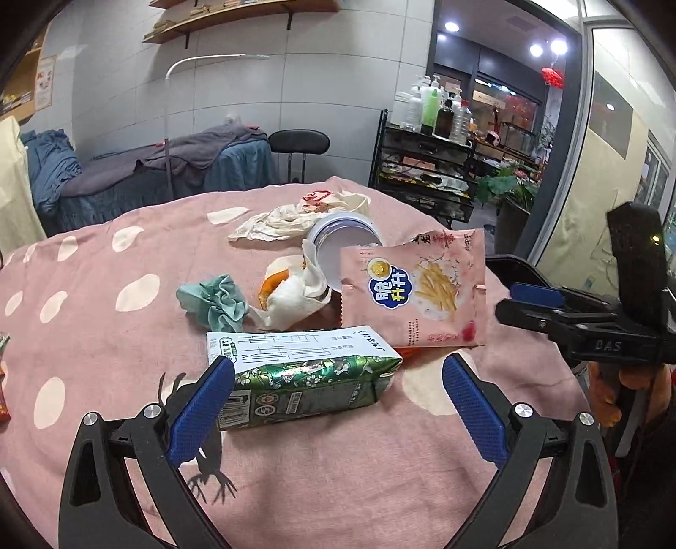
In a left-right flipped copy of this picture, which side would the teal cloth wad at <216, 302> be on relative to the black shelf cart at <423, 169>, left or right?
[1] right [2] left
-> [1] right
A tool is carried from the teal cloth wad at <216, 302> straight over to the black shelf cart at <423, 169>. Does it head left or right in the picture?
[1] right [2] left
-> [1] right
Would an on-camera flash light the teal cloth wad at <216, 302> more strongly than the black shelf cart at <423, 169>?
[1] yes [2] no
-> [1] yes
